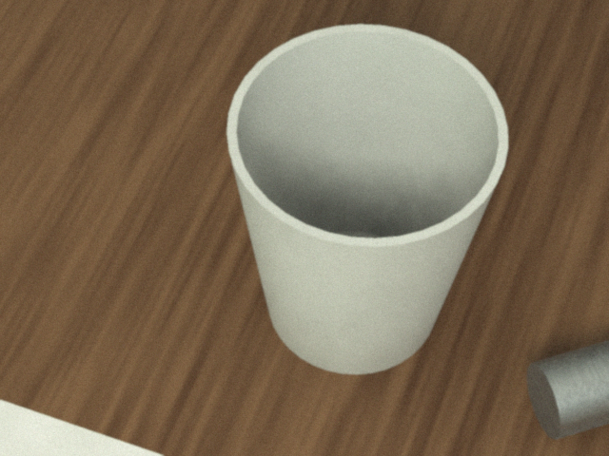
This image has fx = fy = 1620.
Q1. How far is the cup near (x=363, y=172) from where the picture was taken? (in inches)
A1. Roughly 22.6in.

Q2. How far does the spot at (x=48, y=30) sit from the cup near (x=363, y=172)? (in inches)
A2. Roughly 6.3in.

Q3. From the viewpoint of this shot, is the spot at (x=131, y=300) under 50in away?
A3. Yep.

